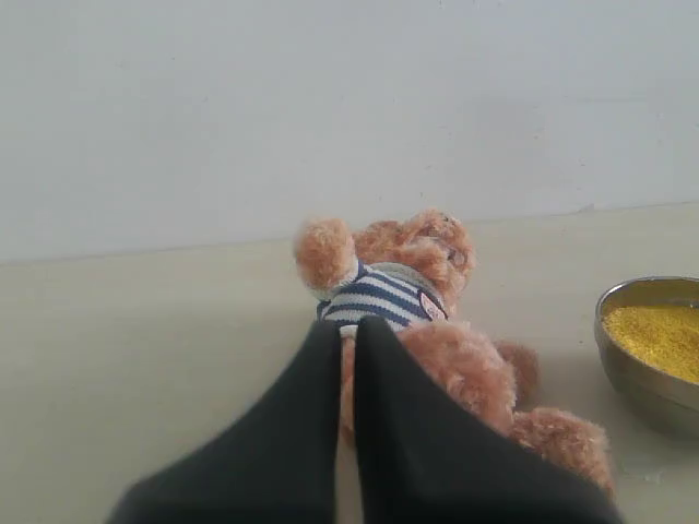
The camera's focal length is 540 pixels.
**Of the spot at pixel <200, 314> and the millet at <658, 337>, which lies nearer to the camera?**
millet at <658, 337>

**20 cm: is the teddy bear at <404, 296> farther than that from the camera?**
yes

**Give me the depth of the spot at pixel <428, 178>. (in centimeters) Just the number.**
72

